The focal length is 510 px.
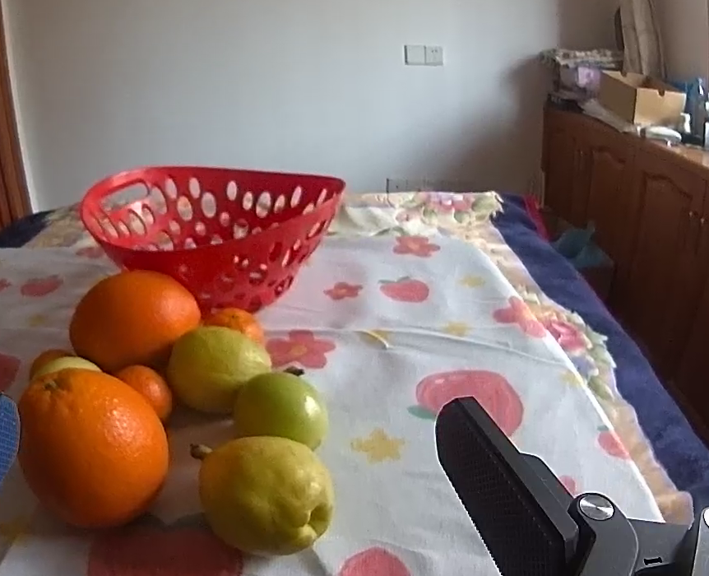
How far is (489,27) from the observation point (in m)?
1.966

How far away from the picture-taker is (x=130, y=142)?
2.087 m

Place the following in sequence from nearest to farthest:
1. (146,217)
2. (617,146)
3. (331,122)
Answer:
(146,217), (617,146), (331,122)

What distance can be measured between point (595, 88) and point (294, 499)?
208.4cm

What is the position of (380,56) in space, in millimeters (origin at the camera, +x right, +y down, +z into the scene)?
(148, -971, 2005)

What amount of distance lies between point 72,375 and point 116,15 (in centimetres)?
219.9

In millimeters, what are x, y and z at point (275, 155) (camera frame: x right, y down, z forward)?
(-338, -589, 2175)

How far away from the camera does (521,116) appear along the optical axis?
215.3 cm

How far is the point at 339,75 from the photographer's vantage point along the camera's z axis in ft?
6.667

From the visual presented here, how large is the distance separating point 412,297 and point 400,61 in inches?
72.22

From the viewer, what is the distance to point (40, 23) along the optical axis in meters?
1.764

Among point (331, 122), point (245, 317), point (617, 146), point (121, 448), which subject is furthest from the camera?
point (331, 122)

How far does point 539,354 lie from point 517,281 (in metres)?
0.743

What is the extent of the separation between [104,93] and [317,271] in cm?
199.6

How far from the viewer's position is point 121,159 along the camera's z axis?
2.119m

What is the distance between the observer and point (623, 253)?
1.613 m

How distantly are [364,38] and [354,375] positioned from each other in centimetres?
194.7

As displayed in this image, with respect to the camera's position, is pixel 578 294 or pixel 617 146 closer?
pixel 578 294

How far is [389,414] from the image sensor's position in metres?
0.327

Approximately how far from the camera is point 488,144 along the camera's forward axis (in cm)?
220.9

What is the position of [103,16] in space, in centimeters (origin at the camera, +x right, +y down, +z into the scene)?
(-105.5, -121.1, 179.7)

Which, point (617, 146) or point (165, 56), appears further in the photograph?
point (165, 56)

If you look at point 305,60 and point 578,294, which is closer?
point 578,294
